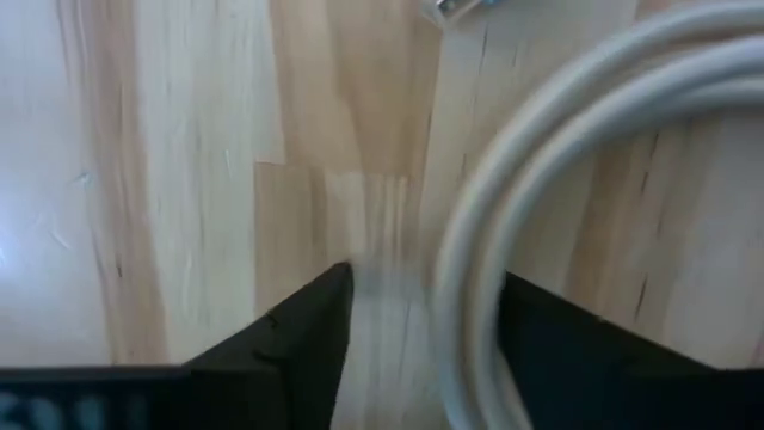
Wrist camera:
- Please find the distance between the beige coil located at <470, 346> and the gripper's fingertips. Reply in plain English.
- roughly 2.3 centimetres
